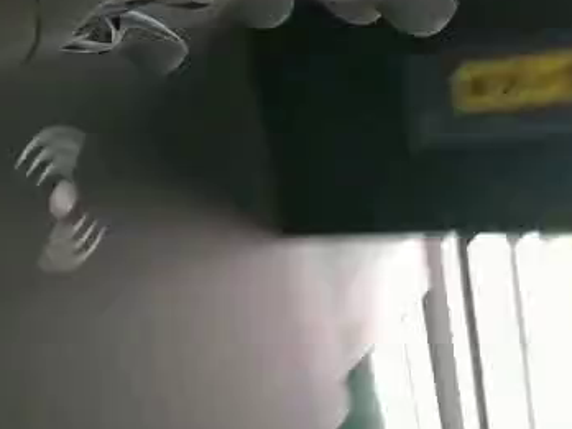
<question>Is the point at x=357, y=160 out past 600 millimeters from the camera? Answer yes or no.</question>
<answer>no</answer>
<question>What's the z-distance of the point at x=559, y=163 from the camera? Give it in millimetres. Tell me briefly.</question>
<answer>236 millimeters or so.</answer>
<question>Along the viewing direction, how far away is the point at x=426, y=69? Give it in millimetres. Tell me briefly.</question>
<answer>253 millimeters or so.</answer>
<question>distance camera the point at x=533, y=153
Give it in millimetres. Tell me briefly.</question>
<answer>It's 240 millimeters away.</answer>
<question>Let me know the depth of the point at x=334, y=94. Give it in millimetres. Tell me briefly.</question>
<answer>The camera is 274 millimeters from the point at x=334, y=94.</answer>
